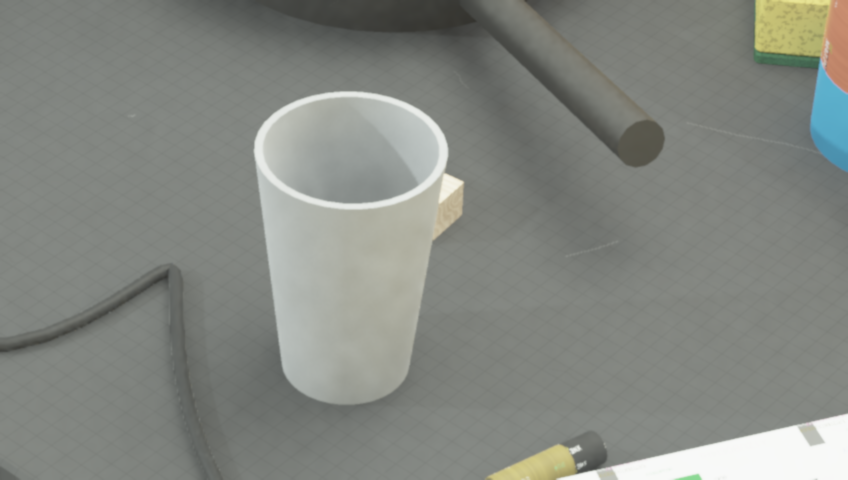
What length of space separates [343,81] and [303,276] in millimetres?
234

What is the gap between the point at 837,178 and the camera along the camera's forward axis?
1257 mm

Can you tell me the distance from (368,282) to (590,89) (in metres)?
0.16

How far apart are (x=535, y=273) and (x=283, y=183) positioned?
0.14 metres

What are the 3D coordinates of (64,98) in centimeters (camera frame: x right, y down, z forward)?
(-16.5, -6.5, 128.2)

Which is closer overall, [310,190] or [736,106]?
[310,190]

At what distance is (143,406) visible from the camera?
112.3 cm

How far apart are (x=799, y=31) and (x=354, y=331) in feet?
1.05

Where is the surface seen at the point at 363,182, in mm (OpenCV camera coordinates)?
(-24, -23, 1127)

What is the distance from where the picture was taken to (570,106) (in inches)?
47.22

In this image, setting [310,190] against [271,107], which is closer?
[310,190]

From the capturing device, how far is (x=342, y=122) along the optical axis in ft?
3.65

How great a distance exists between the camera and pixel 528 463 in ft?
3.56

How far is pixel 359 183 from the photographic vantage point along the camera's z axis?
1.13 m

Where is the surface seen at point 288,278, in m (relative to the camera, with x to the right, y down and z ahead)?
(-0.053, 0.015, 1.091)

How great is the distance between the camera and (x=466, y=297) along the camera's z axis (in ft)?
3.88

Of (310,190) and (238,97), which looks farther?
(238,97)

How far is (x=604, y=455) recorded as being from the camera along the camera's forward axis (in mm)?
1098

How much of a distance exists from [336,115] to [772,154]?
250 millimetres

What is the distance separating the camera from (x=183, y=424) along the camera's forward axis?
1.12 metres

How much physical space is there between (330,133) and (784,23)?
288mm
